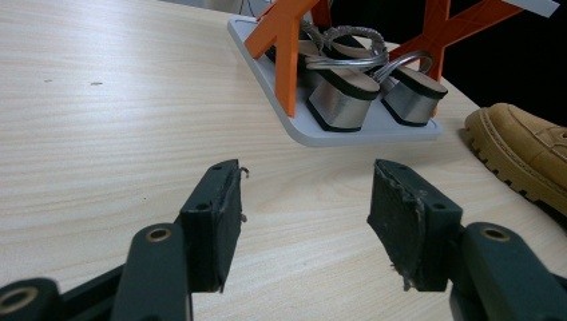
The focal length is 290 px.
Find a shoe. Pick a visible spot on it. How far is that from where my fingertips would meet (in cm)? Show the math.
Where the fingertips would meet: pixel (309, 177), depth ≈ 11.2 cm
Shoe: pixel (518, 142), depth ≈ 35.1 cm
Ahead = object depth − fingertip depth = 35.1 − 11.2 = 23.9 cm
Right of the fingertips ≈ 27.8 cm
Down from the fingertips ≈ -2.8 cm
Total distance = √(ahead² + right² + down²) = √(23.9² + 27.8² + (-2.8)²) = 36.8 cm
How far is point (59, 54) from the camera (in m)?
0.255
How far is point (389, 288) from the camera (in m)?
0.206
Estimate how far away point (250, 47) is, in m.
0.349
